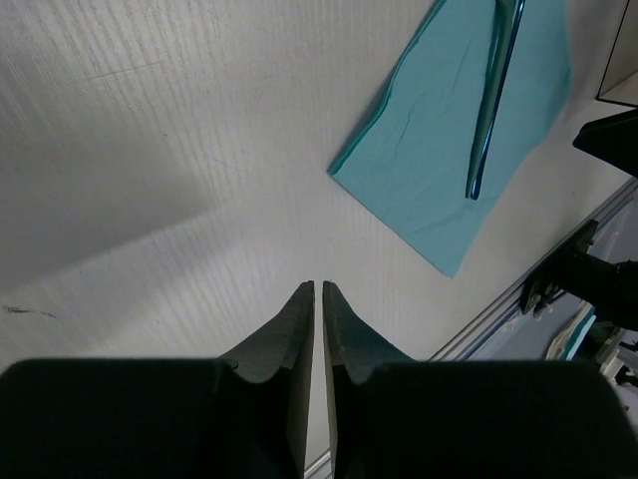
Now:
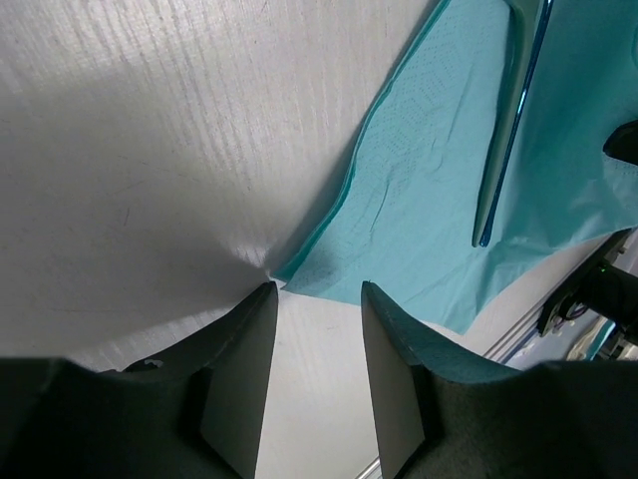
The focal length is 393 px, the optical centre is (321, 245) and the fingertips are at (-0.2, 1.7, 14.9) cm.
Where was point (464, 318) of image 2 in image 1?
[457, 266]
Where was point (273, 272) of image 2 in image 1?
[329, 164]
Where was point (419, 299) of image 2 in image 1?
[424, 234]
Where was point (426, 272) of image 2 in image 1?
[430, 207]
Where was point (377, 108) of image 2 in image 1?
[408, 53]
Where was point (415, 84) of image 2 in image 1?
[433, 40]
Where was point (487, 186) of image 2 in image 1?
[478, 143]
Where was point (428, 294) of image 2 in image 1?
[431, 231]
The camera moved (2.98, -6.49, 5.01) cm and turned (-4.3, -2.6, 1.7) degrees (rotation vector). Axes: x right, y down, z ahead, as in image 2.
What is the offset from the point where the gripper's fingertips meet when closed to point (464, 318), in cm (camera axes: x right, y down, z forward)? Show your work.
Match in image 1: (457, 266)
Lens distortion: small
With the camera's turn undone = (457, 266) rotated by (4.3, 2.6, -1.7) degrees = (477, 232)
Parallax in y = 232 - 318 = -86 px
Pixels from centre = 232 - 245 = -13 px
Depth = (focal length * move down - pixels from centre * move ahead) / parallax = (393 * (-6.49) - (-13) * 5.01) / (-86) = (-2550.57 - (-65.13)) / (-86) = -2485.44 / (-86) = 28.9 cm
Right of the camera = (x - centre x) * depth / focal length = (464 - 321) * 28.9 / 393 = 10.5 cm
Down from the camera = (y - centre y) * depth / focal length = (318 - 245) * 28.9 / 393 = 5.4 cm
From the fingertips = (right, down, depth) - fingertips = (10.5, 5.4, 28.9) - (-0.2, 1.7, 14.9) = (10.7, 3.7, 14.0) cm
If I closed now, would that point be between the fingertips? no
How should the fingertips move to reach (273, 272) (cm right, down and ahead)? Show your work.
Match in image 1: (329, 164)
Lens distortion: small
With the camera's turn undone = (329, 164) rotated by (4.3, 2.6, -1.7) degrees = (344, 132)
Parallax in y = 132 - 272 = -140 px
Pixels from centre = 132 - 245 = -113 px
Depth = (focal length * move down - pixels from centre * move ahead) / parallax = (393 * (-6.49) - (-113) * 5.01) / (-140) = (-2550.57 - (-566.13)) / (-140) = -1984.44 / (-140) = 14.2 cm
Right of the camera = (x - centre x) * depth / focal length = (273 - 321) * 14.2 / 393 = -1.7 cm
Down from the camera = (y - centre y) * depth / focal length = (272 - 245) * 14.2 / 393 = 1.0 cm
From the fingertips = (right, down, depth) - fingertips = (-1.7, 1.0, 14.2) - (-0.2, 1.7, 14.9) = (-1.5, -0.7, -0.7) cm
If I closed now, would that point be between the fingertips? maybe
